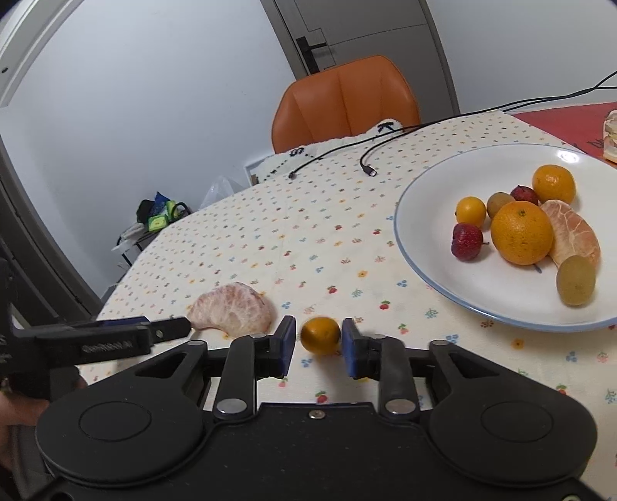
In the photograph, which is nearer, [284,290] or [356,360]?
[356,360]

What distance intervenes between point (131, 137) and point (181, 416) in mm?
2087

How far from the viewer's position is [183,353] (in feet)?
0.273

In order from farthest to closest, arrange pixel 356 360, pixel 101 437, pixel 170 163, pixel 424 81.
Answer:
pixel 170 163, pixel 424 81, pixel 356 360, pixel 101 437

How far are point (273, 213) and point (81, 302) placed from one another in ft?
9.508

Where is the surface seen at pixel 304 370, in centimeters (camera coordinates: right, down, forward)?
(-0.8, 7.1, 16.8)

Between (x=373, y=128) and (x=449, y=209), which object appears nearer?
(x=449, y=209)

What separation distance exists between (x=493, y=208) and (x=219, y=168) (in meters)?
1.765

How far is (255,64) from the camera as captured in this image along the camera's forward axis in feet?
4.398

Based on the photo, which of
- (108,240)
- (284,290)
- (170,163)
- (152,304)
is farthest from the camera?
(108,240)

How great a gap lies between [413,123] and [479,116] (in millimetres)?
285

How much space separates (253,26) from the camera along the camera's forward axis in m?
1.198

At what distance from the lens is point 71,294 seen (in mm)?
2034

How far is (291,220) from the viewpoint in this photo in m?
0.338

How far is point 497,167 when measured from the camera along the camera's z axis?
215 mm

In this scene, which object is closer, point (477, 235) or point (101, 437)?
point (101, 437)

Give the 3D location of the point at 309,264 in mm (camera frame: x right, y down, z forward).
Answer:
(-8, 8, 254)

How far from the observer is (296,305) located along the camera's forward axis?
0.714 ft

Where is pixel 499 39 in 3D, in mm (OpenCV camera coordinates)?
(723, -857, 724)

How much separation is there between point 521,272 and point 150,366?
198mm

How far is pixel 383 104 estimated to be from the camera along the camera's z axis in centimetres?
72.3

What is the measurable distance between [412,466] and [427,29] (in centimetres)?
185.1

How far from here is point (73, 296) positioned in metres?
2.052
